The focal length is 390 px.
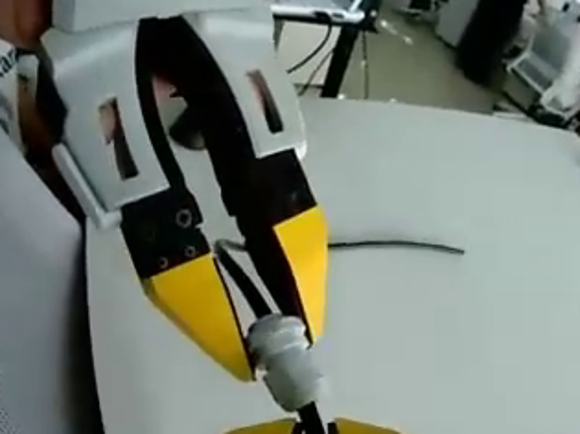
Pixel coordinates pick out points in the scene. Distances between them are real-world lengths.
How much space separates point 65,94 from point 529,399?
42.7 cm

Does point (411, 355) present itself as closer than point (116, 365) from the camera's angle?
No

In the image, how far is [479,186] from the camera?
1.745ft

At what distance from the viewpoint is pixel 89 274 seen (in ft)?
0.981

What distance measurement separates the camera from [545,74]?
2.035 meters

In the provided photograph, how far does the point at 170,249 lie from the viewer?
0.110m

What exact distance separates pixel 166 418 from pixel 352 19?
499mm

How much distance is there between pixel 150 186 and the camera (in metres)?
0.109

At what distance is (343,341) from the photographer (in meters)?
0.315

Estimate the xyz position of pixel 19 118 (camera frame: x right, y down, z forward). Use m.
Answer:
(-0.509, -0.189, 0.588)

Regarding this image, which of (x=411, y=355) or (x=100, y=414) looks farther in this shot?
(x=411, y=355)

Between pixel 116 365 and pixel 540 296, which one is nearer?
pixel 116 365

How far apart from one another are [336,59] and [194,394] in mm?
611

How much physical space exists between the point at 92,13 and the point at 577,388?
510 millimetres

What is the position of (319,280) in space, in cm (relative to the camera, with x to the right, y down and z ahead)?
(1.0, 2.2, 13.5)

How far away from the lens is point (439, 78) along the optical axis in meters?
2.737

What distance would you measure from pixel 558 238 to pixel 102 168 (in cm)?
61.9

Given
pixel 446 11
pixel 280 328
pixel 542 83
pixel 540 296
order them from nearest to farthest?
pixel 280 328 < pixel 540 296 < pixel 542 83 < pixel 446 11

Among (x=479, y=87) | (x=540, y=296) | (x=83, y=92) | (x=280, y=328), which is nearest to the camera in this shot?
(x=83, y=92)

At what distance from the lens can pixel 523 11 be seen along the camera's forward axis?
242.8cm

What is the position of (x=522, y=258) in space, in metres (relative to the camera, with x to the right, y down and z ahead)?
(0.305, 0.052, 0.446)

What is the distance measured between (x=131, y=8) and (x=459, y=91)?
3.043 metres

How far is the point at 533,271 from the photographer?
433 millimetres
